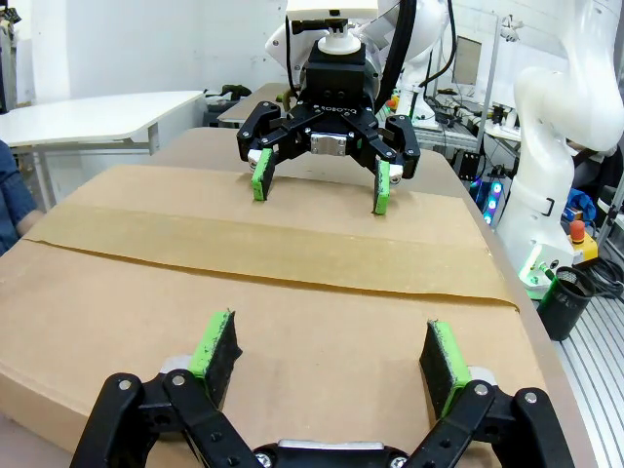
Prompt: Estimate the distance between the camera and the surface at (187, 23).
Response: Looking through the camera, the surface at (187, 23) is about 2318 mm away.

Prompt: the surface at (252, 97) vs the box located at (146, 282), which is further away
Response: From the camera's viewpoint, the farther of the surface at (252, 97) and the box located at (146, 282) is the surface at (252, 97).

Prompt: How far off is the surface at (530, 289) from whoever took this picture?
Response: In camera coordinates, the surface at (530, 289) has a depth of 566 mm.

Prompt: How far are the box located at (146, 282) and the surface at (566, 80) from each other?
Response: The real-world distance between the box located at (146, 282) and the surface at (566, 80) is approximately 613 mm.

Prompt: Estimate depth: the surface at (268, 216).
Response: The surface at (268, 216) is at a depth of 245 mm.

